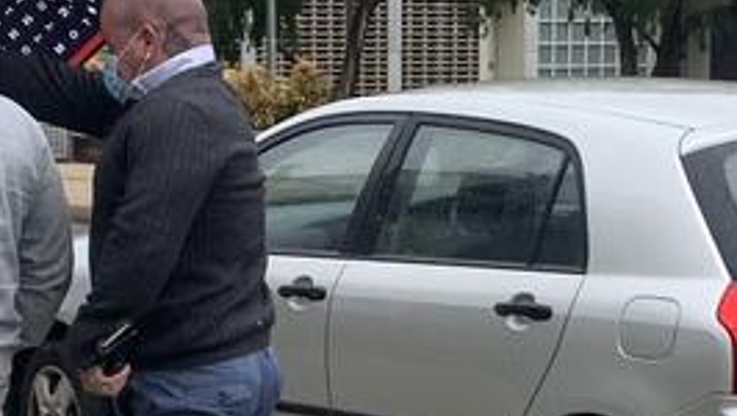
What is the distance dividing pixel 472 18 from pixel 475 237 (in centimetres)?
2084

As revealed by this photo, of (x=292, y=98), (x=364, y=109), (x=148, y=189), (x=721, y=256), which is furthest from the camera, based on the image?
(x=292, y=98)

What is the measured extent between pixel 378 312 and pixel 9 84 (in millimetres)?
1885

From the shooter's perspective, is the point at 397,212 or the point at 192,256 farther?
the point at 397,212

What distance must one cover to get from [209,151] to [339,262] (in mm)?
2454

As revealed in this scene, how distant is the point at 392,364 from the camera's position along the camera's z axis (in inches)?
253

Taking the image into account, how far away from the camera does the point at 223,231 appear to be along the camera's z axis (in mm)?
4382

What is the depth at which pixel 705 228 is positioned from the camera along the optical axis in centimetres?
589

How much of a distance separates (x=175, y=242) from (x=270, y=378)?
45cm

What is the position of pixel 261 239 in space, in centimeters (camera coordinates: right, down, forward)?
(-22, 7, 450)

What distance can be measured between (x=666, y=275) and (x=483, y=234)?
0.71m

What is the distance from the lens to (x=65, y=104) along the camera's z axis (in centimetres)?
486

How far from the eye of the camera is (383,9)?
37.2 metres

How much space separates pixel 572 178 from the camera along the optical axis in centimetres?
623

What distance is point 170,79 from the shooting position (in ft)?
14.3

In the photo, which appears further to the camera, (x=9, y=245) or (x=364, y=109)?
(x=364, y=109)

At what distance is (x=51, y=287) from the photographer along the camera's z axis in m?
4.48

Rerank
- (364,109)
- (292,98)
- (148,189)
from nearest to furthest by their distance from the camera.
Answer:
1. (148,189)
2. (364,109)
3. (292,98)

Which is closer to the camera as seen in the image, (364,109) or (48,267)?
(48,267)

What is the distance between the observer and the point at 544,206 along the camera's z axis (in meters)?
6.28

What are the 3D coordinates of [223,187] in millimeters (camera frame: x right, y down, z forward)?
(-292, -41, 4346)

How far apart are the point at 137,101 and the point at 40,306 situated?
0.48m

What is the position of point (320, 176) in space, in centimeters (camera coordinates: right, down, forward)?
(-16, -10, 700)
